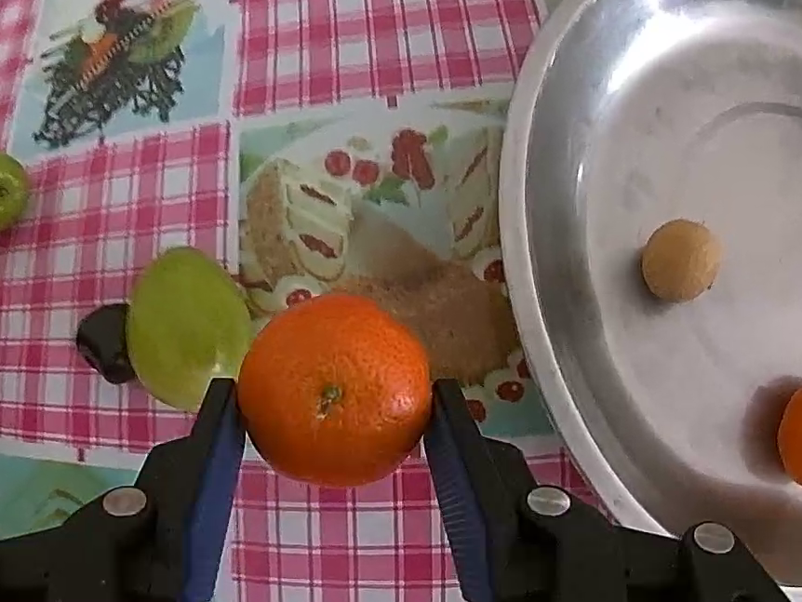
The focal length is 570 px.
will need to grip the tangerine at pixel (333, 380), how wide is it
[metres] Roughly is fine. It measures about 0.04 metres.
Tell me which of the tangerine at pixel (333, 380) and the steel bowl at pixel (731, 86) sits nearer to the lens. That's the tangerine.
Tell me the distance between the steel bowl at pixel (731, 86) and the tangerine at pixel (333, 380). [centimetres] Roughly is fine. About 18 centimetres, straight-line.
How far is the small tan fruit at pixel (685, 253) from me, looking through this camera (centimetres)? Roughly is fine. 14 centimetres.
